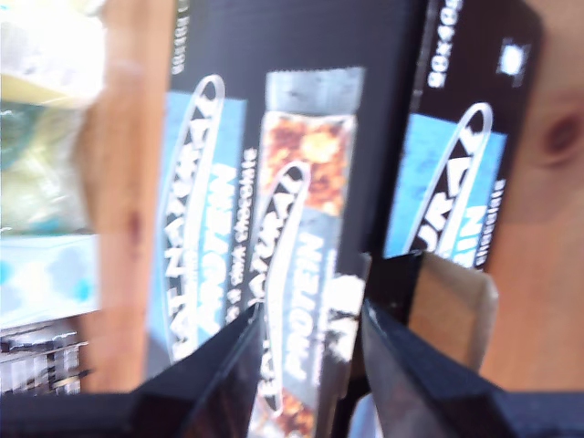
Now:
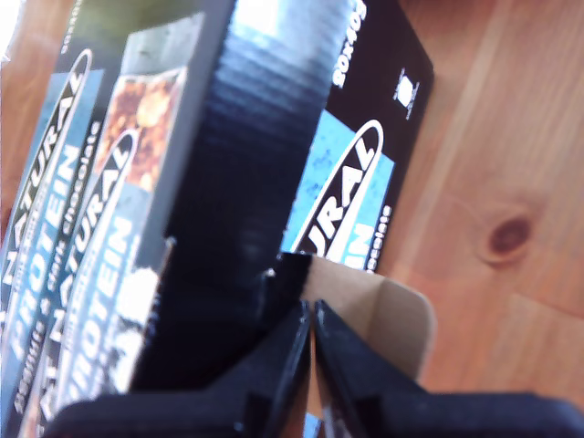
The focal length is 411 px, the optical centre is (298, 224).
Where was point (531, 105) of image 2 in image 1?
out of view
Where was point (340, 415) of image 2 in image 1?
on the gripper
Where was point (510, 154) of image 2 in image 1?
out of view
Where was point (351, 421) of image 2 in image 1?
on the gripper
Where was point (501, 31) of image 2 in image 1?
out of view
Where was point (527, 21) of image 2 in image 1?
out of view
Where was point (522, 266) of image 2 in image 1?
out of view
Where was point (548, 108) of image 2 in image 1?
out of view
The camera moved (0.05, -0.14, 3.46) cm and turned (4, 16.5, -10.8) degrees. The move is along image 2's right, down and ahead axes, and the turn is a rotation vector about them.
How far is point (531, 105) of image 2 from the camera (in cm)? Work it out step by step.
In image 1: out of view, so can't triangulate
Estimated depth ≈ 16.6 cm
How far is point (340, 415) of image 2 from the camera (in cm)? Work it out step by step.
In image 1: it moves with the camera, so can't triangulate
Estimated depth ≈ 8.8 cm
